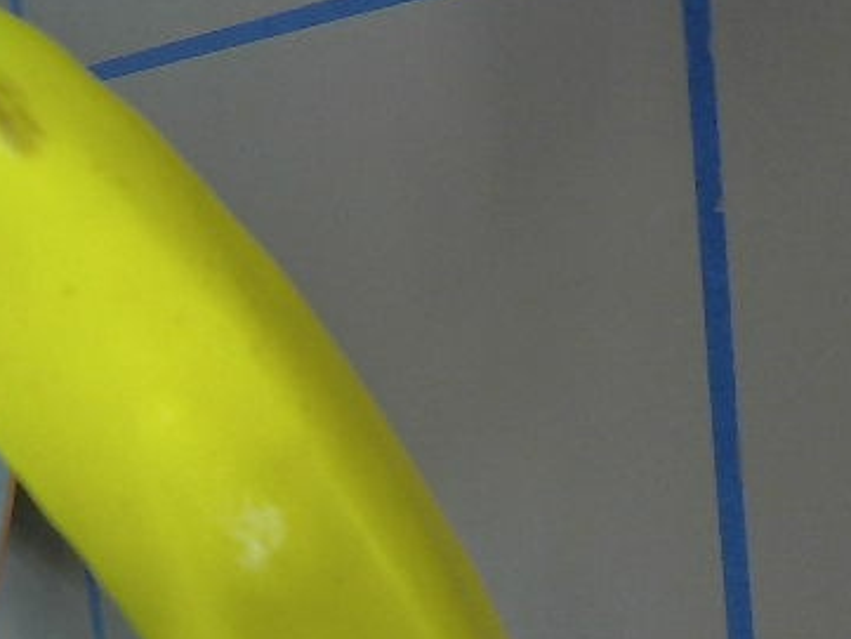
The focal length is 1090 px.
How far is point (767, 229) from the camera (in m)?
0.382
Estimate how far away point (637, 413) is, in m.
0.423
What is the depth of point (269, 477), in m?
0.114
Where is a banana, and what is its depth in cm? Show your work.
Position in the image: (121, 338)
Opposite edges: (55, 528), (331, 338)
Size in the image = √((331 − 55)² + (528 − 338)²) = 335 px
Actual size ≈ 3.7 cm
Depth = focal length × actual size ÷ size in the image = 1090 × 3.7 ÷ 335 = 12.0 cm
